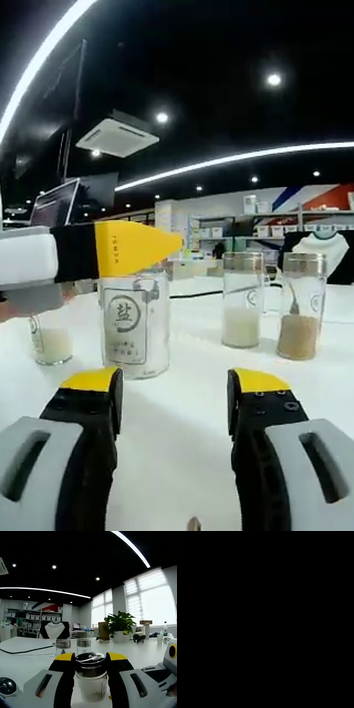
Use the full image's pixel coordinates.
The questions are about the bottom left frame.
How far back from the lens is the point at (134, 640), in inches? 28.8 in.
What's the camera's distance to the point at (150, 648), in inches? 16.7 in.
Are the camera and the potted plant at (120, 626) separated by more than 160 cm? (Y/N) N.
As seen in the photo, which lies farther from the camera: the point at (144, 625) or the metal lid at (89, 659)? The point at (144, 625).
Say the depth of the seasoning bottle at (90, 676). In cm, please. 7.9 cm.
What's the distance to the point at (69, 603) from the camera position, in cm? 539.9 cm.
